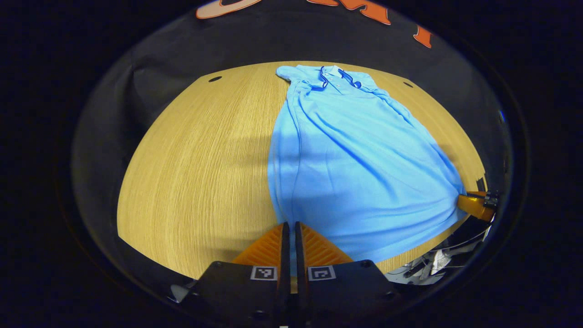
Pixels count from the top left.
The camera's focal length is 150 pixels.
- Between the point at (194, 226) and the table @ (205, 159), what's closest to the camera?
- the point at (194, 226)
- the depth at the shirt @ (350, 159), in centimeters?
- 18.5 centimeters
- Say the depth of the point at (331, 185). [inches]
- 6.5 inches
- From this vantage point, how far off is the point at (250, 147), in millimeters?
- 207 millimeters
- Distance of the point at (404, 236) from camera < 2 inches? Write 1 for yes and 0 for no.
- 0
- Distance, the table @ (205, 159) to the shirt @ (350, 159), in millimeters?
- 214 millimeters
